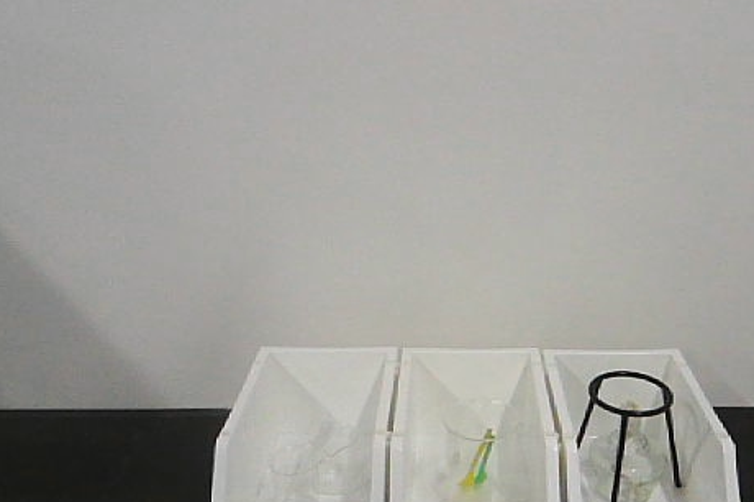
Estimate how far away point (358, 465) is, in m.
0.876
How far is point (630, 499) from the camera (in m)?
0.834
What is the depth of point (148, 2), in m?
0.815
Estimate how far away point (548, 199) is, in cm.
89.4
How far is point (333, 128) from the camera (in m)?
0.860
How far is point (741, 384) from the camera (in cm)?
99.8
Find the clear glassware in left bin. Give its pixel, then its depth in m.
(302, 473), 0.858 m
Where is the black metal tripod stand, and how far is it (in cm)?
(594, 391), 89.8 cm
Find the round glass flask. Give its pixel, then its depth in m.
(638, 484), 0.839 m
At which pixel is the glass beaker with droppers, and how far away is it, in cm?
(476, 437), 92.1 cm
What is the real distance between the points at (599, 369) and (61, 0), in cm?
67.4
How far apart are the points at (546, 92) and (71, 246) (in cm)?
56.2
